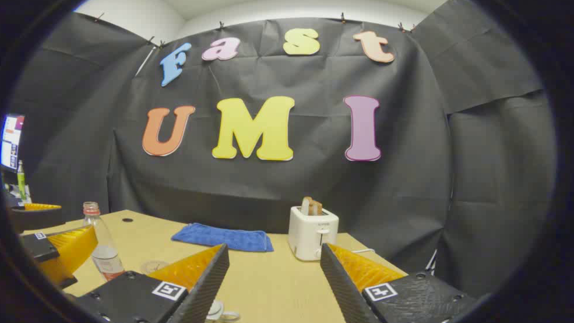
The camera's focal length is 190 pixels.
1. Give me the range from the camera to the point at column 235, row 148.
Roughly 768 millimeters.
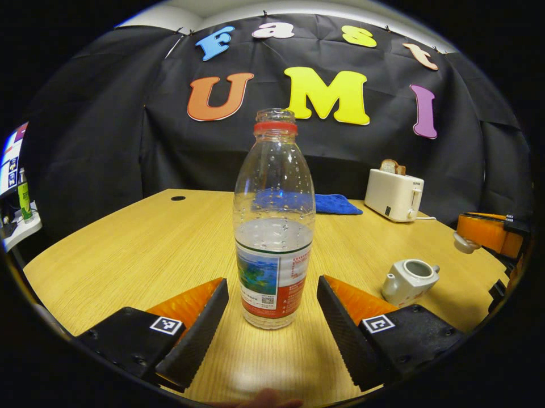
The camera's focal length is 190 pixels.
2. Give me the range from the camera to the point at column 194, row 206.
Roughly 497 millimeters.
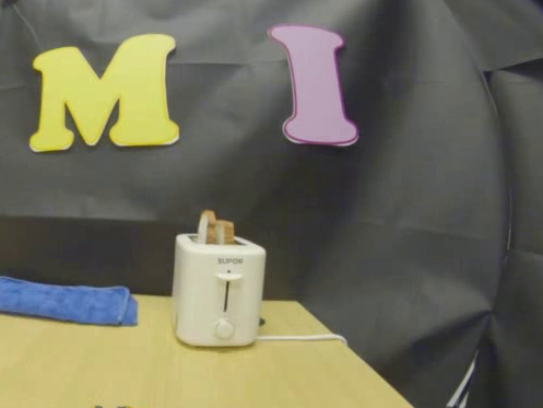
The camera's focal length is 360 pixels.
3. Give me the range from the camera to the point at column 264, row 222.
Roughly 704 millimeters.
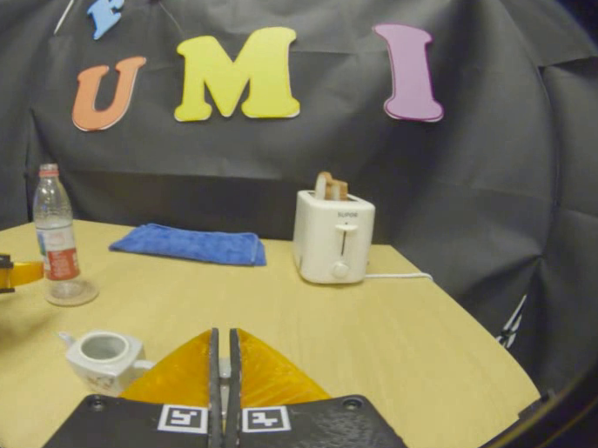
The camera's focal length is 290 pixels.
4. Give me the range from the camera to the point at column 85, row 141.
Roughly 697 millimeters.
